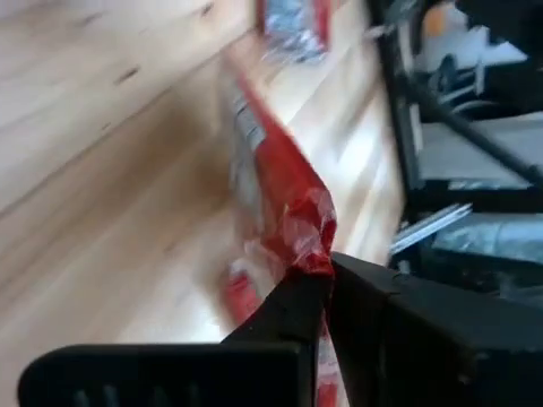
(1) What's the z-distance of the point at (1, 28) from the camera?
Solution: 14 centimeters.
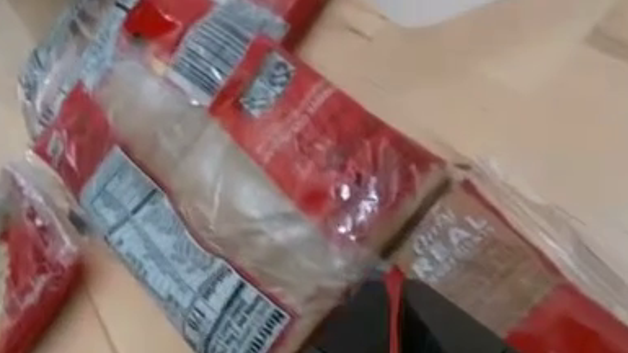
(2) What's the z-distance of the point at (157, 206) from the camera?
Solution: 19 centimeters.
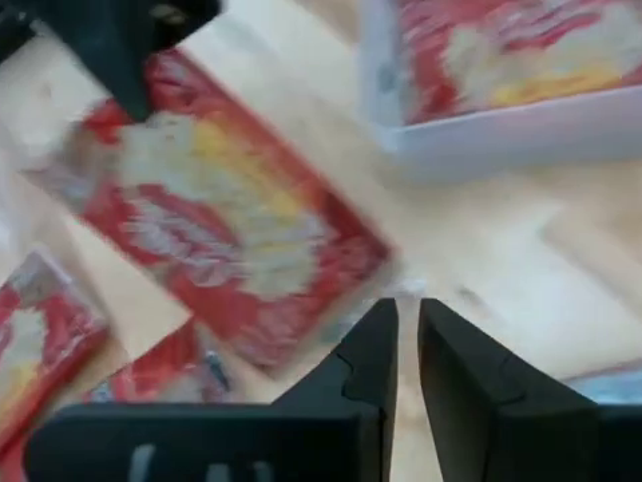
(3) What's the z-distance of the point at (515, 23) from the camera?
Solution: 24 centimeters.
